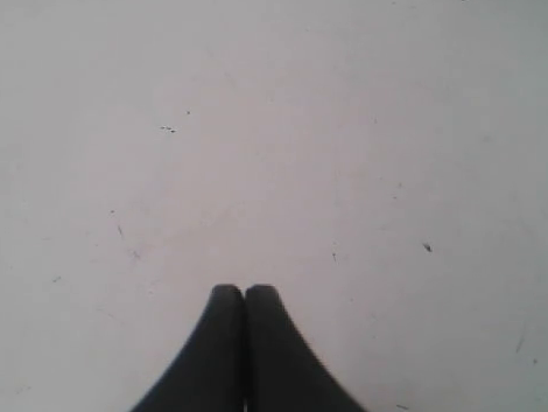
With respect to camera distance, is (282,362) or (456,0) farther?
(456,0)

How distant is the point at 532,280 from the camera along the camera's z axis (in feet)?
0.902

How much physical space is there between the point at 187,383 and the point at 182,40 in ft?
1.065

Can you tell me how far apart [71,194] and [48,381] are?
9.9 centimetres

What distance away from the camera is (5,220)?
0.985 ft

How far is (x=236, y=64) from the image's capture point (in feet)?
1.177

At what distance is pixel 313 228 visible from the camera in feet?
0.955

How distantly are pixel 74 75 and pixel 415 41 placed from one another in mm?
217

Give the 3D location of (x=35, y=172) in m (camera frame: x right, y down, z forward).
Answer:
(-0.135, -0.019, 0.317)

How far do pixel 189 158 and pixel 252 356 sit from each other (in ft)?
0.776

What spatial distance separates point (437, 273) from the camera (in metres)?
0.277

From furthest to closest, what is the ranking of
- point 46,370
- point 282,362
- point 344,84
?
point 344,84 > point 46,370 > point 282,362

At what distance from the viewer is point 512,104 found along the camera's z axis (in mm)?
333

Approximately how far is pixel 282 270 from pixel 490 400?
10.1 centimetres

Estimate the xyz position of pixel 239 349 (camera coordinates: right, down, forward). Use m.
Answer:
(-0.005, 0.022, 0.091)

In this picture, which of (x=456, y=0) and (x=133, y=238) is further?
(x=456, y=0)

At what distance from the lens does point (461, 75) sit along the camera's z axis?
0.347 m

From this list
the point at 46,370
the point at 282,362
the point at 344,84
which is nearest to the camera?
the point at 282,362

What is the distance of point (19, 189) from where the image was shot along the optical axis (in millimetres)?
310

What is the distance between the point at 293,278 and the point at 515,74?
187 mm

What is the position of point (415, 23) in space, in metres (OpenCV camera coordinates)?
(0.091, -0.117, 0.372)

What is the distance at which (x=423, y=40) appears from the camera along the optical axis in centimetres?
36.4

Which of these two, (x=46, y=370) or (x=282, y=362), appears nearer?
(x=282, y=362)
